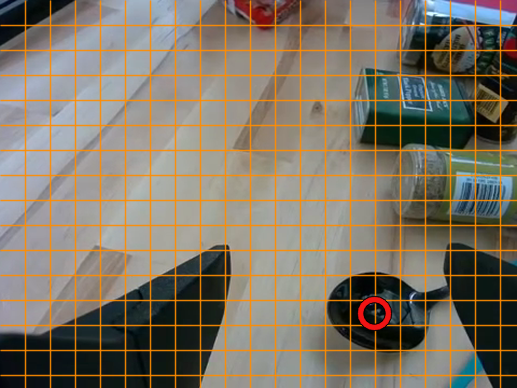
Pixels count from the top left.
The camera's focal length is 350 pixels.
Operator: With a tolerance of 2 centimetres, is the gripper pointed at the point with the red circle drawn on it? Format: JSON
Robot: {"answer": false}
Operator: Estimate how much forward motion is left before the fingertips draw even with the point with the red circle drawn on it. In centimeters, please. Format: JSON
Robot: {"answer_cm": 3.3}
